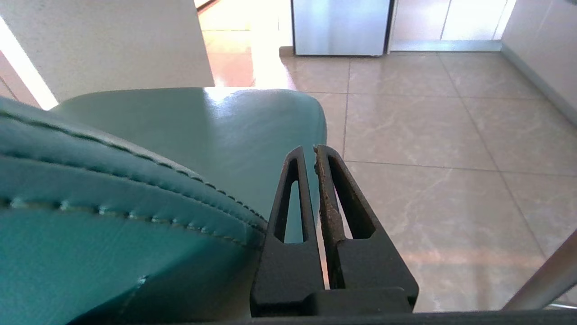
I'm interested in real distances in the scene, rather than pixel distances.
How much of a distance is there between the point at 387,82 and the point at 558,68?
0.795 metres

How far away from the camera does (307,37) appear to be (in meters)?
2.041

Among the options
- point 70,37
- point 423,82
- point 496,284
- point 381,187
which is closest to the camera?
point 70,37

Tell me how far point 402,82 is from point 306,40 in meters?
0.743

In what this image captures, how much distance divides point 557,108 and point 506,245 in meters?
0.958

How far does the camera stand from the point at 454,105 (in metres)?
1.533

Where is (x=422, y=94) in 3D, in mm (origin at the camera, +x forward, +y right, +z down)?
(1647, 743, -392)

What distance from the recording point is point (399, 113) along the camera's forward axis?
1.503 m

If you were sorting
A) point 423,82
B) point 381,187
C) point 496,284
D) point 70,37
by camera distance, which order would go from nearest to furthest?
point 70,37
point 496,284
point 381,187
point 423,82

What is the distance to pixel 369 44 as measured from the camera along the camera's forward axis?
1.999 metres

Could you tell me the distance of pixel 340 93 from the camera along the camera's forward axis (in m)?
1.717

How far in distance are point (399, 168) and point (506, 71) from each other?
1.171 metres

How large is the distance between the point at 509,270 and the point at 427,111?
89.4 cm

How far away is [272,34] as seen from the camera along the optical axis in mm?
2643

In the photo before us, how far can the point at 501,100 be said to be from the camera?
1524mm

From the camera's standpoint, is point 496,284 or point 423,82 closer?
point 496,284

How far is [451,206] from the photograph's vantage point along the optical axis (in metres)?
1.028

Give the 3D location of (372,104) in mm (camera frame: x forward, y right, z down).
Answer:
(1592, 444, -318)

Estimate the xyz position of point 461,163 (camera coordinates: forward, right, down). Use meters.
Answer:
(1.191, 0.702, 0.001)

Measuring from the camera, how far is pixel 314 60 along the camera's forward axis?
2.119 m

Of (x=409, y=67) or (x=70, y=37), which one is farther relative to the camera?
(x=409, y=67)

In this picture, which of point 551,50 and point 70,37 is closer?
point 70,37

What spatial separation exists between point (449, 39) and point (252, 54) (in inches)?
56.32
